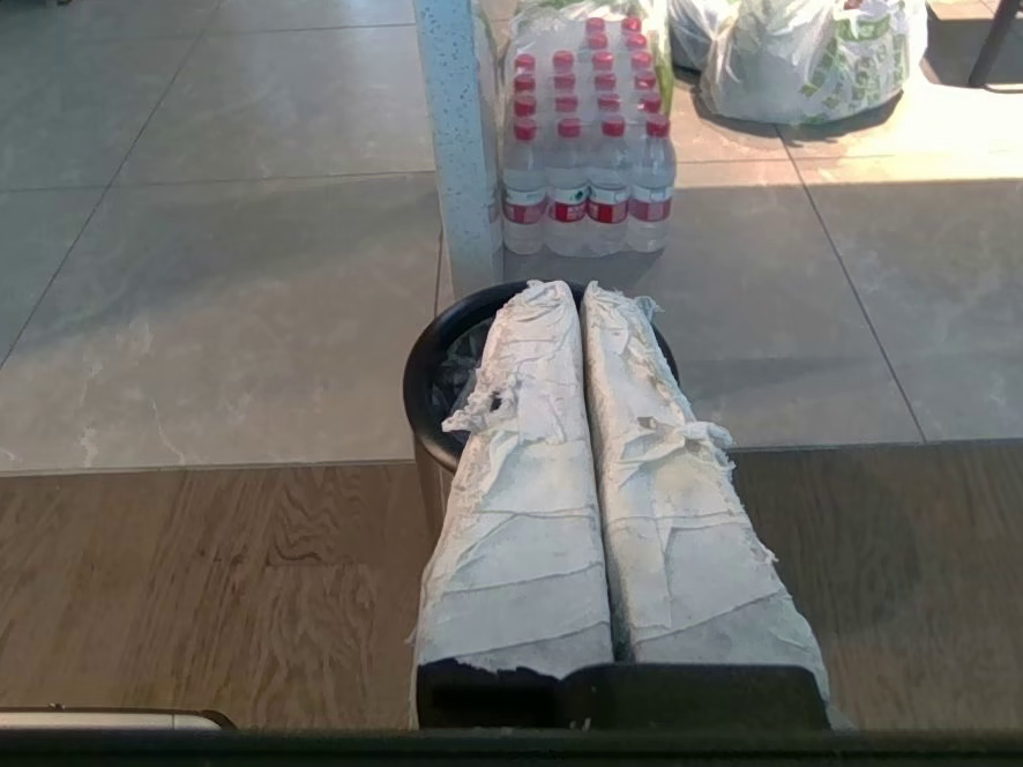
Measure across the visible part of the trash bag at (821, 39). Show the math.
Actual span ≈ 38.8 cm
Endpoints: (706, 60), (926, 20)
Span in the image = √((926 − 706)² + (60 − 20)²) = 224 px
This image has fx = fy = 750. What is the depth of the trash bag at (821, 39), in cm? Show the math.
Depth = focal length × actual span ÷ span in the image = 750 × 38.8 ÷ 224 = 129.9 cm
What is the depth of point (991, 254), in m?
1.141
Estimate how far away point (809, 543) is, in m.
0.831
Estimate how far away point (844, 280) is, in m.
1.110
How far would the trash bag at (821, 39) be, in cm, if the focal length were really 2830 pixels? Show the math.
Depth = focal length × actual span ÷ span in the image = 2830 × 38.8 ÷ 224 = 490.2 cm
